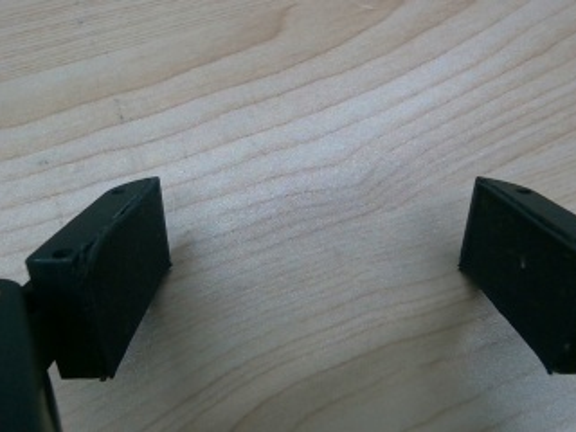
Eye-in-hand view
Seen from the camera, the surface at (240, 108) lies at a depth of 119 millimeters.
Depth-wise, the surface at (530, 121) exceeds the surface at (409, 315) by 26 millimeters.
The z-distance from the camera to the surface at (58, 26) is 130 millimeters.
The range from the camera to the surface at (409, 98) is 123 millimeters.
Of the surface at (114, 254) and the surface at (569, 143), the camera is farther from the surface at (569, 143).
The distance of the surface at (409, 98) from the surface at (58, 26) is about 119 millimeters.
